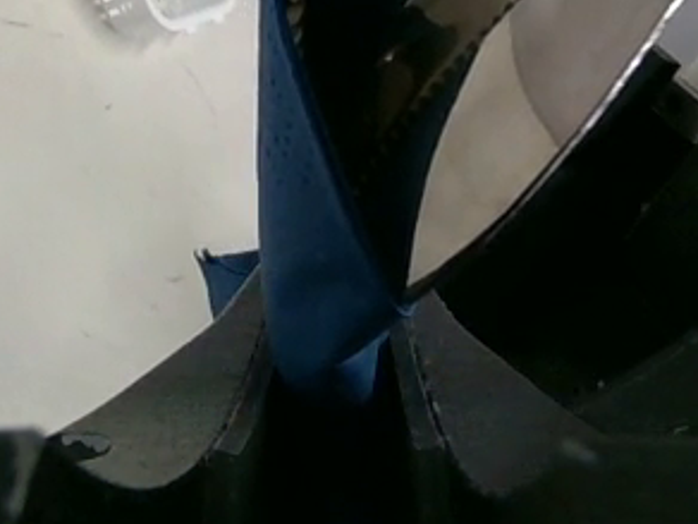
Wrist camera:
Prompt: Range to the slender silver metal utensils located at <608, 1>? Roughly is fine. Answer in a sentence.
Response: The camera is separated from the slender silver metal utensils located at <608, 1> by 3 inches.

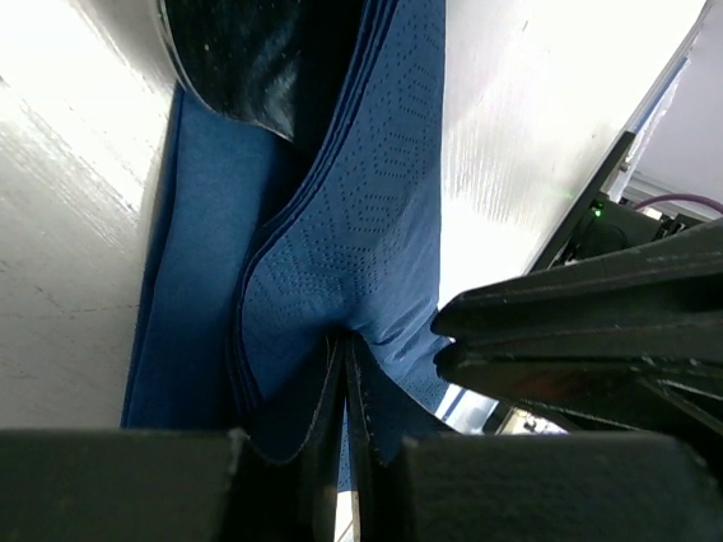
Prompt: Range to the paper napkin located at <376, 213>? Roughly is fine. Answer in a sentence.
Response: The camera is separated from the paper napkin located at <376, 213> by 5 inches.

